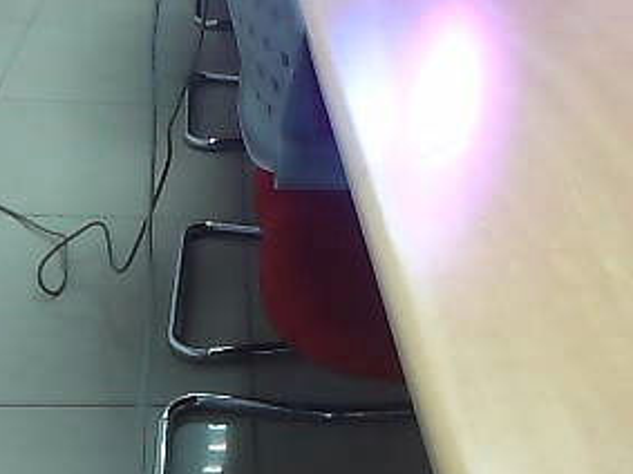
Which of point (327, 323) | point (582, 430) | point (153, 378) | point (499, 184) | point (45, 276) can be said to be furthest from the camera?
point (45, 276)

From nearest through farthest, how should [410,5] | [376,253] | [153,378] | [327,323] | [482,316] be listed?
[482,316] → [376,253] → [410,5] → [327,323] → [153,378]

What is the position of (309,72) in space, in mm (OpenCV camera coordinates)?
(-5, -130, 805)

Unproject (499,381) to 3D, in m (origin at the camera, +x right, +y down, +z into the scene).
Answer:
(0.068, 0.054, 0.374)

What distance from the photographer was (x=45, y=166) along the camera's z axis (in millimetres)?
2315

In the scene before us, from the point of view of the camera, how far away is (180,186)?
89.56 inches

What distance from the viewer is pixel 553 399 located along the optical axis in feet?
1.20

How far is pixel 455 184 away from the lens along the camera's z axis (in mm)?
529

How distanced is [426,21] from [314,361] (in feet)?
1.16

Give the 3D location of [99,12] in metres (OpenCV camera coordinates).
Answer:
(-0.701, -0.726, 3.325)

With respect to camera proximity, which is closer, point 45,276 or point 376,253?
point 376,253

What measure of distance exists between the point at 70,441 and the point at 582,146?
111.0 centimetres

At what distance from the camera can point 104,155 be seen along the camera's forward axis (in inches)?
93.99

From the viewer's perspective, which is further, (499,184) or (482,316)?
(499,184)

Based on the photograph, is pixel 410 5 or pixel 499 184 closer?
pixel 499 184

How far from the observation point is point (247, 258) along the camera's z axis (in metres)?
2.01

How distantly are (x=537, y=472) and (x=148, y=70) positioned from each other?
267.1 cm

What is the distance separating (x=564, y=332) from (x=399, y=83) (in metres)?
0.29

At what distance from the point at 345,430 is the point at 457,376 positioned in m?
1.20

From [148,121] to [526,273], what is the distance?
2.22 m

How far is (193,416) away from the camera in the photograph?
1.56 metres

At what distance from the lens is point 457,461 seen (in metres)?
0.34

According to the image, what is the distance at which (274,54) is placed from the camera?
826mm
